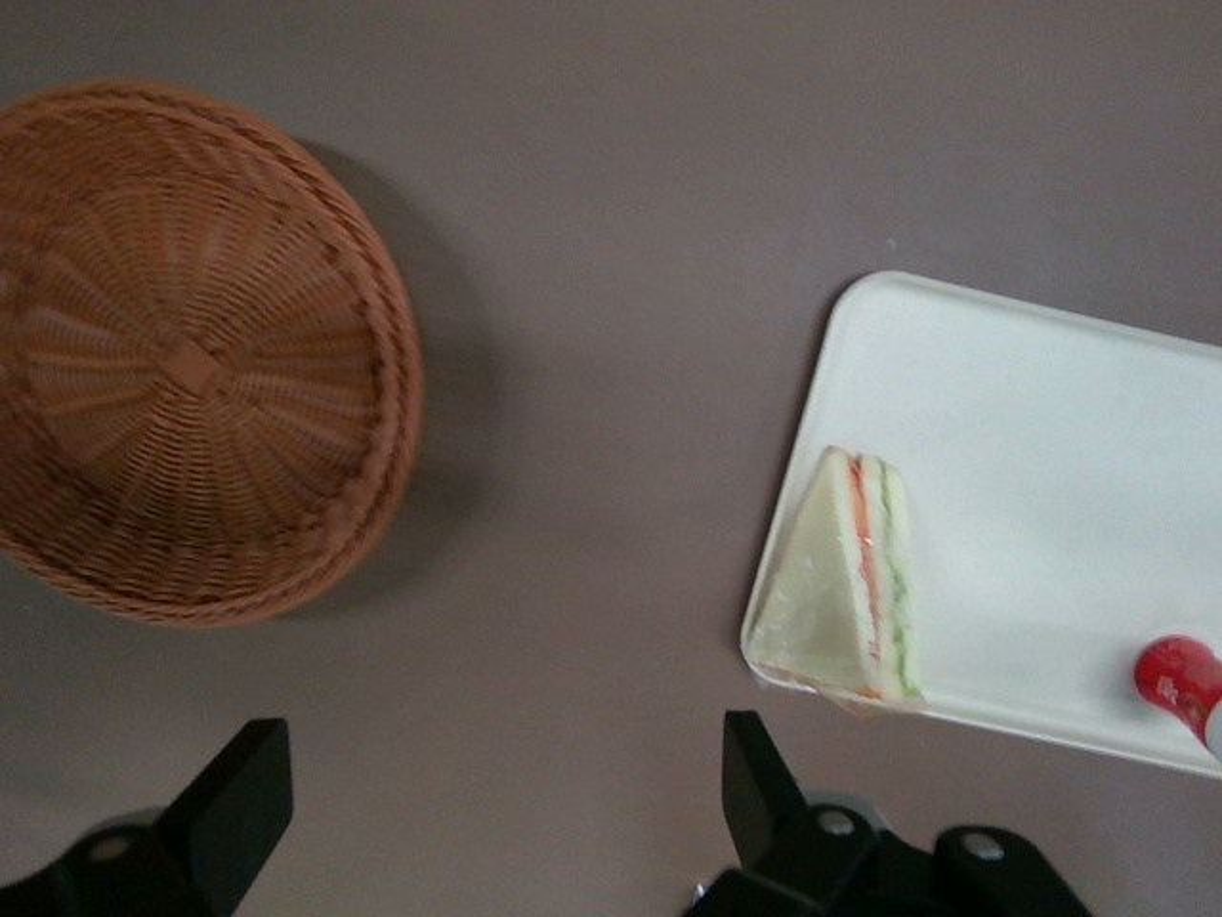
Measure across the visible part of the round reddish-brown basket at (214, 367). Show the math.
Real span ≈ 28.6 cm
Edges: (211, 100), (211, 625)
Span in the image = 625 − 100 = 525 px
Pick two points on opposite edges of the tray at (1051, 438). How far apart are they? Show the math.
Real span ≈ 27.2 cm
Edges: (976, 724), (1073, 313)
Span in the image = √((1073 − 976)² + (724 − 313)²) = 422 px
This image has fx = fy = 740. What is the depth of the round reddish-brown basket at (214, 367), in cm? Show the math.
Depth = focal length × real span ÷ span in the image = 740 × 28.6 ÷ 525 = 40.3 cm
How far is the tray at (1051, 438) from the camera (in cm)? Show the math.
Depth = focal length × real span ÷ span in the image = 740 × 27.2 ÷ 422 = 47.7 cm
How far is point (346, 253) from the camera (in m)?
0.414
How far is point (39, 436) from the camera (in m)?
0.449
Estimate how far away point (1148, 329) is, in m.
0.436
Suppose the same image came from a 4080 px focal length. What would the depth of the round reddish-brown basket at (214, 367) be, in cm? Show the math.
Depth = focal length × real span ÷ span in the image = 4080 × 28.6 ÷ 525 = 222.3 cm
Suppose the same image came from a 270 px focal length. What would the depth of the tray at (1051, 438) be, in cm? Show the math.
Depth = focal length × real span ÷ span in the image = 270 × 27.2 ÷ 422 = 17.4 cm
